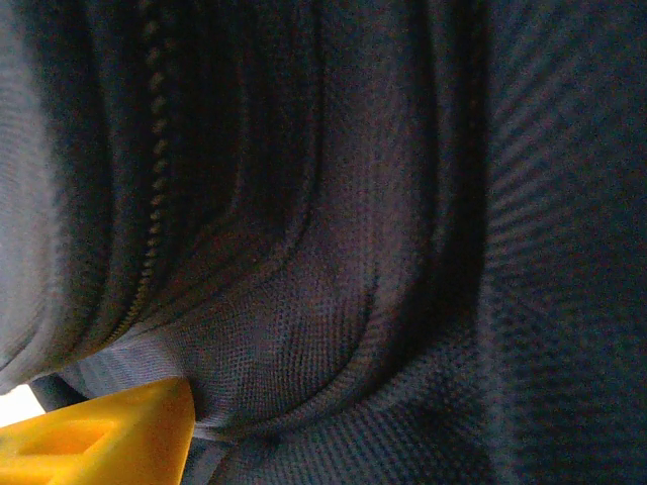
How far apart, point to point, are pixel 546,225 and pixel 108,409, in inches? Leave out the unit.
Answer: 3.1
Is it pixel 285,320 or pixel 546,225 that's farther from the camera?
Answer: pixel 285,320
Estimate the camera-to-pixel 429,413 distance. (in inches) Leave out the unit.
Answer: 2.4
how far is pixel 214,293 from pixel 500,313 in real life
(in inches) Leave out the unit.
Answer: 2.0
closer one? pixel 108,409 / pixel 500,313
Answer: pixel 500,313
